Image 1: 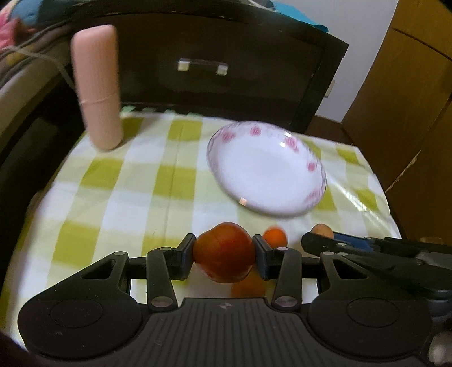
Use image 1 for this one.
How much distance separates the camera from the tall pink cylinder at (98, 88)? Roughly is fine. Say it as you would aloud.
twenty-one centimetres
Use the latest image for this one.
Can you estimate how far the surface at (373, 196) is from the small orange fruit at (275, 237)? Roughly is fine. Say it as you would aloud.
twenty-five centimetres
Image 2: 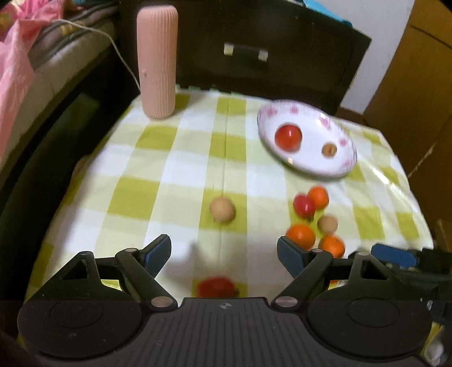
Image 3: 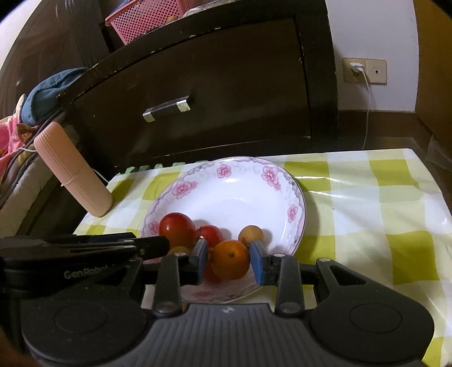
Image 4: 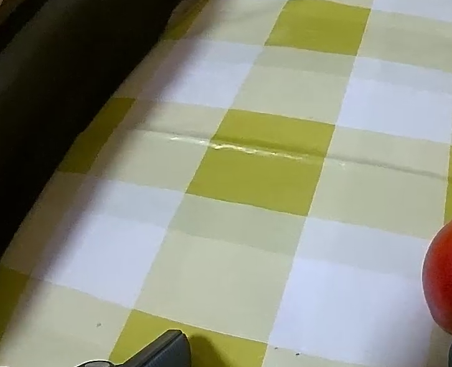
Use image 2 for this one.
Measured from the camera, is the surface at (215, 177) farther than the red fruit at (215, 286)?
yes
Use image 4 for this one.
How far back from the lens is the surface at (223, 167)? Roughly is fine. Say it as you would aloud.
twenty-two centimetres
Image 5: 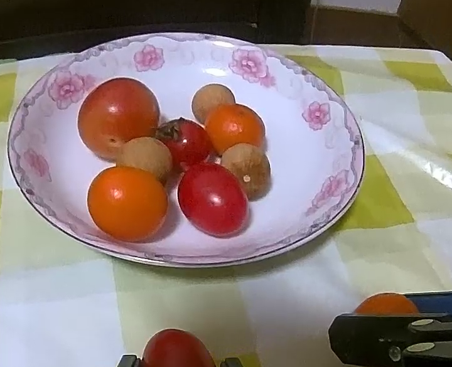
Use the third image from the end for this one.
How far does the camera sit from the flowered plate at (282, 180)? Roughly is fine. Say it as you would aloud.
twenty-two centimetres
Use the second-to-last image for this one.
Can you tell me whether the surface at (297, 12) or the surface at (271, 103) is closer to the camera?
the surface at (271, 103)
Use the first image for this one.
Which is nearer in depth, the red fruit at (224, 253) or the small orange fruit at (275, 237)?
the red fruit
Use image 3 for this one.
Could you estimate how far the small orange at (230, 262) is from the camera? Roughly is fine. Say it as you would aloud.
fourteen centimetres
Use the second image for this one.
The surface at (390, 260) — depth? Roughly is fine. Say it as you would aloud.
sixteen centimetres
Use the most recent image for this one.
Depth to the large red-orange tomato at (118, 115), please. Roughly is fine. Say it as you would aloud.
twenty-three centimetres
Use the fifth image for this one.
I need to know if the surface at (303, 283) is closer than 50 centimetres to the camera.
yes
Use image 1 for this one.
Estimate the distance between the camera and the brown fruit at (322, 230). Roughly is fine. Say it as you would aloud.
eighteen centimetres
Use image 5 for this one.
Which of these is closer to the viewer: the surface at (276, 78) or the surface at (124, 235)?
the surface at (124, 235)
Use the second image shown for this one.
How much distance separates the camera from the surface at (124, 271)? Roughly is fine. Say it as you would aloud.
eight centimetres
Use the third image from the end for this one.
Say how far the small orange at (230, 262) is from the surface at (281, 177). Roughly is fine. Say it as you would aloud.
twelve centimetres
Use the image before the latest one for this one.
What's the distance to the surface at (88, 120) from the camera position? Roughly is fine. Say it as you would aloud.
twenty-seven centimetres
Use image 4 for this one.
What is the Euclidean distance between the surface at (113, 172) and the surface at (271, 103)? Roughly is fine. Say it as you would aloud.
nine centimetres
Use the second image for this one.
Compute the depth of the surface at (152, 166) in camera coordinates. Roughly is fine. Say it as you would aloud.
twenty-seven centimetres
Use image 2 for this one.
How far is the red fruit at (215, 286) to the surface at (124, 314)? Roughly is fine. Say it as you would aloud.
fourteen centimetres
